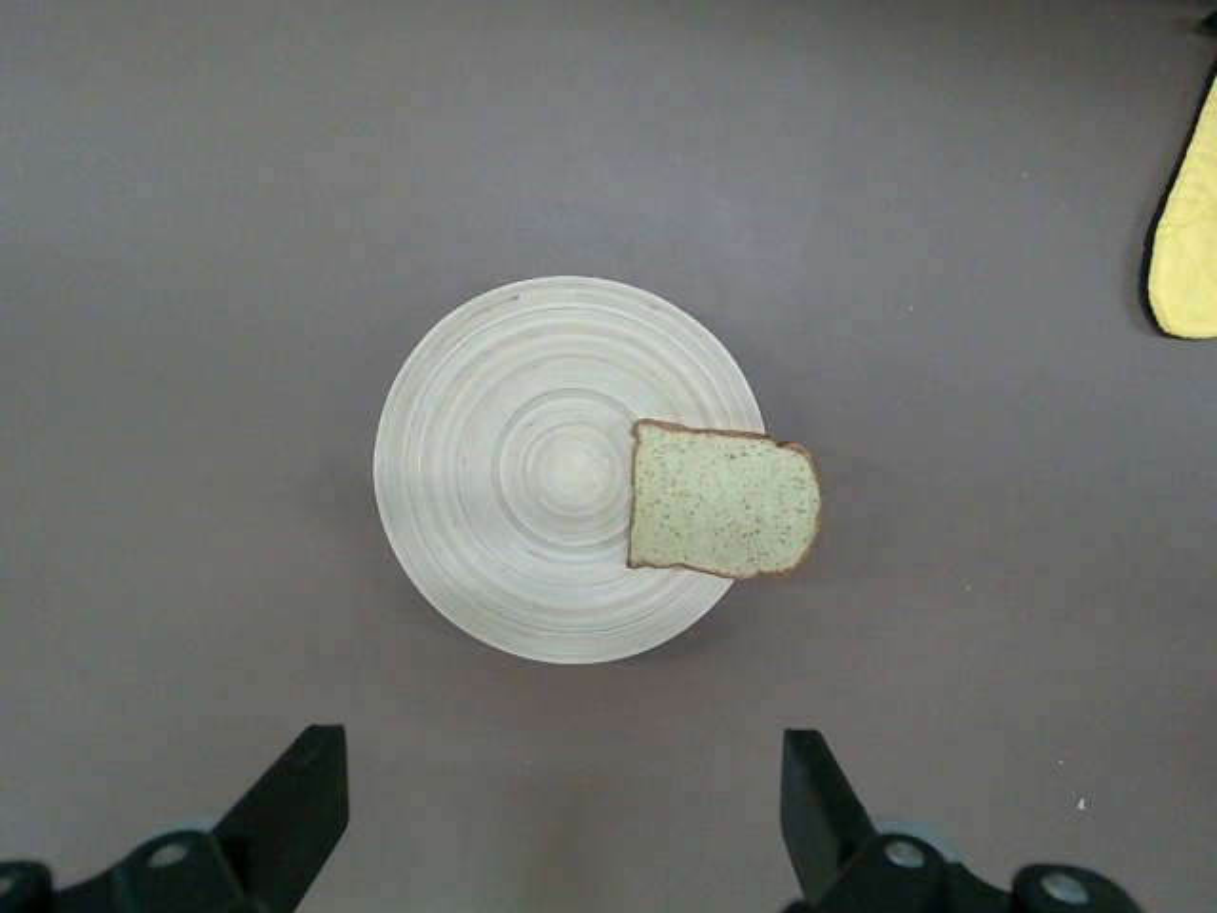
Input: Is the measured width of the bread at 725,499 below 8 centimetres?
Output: no
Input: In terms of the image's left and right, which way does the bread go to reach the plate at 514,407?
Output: left
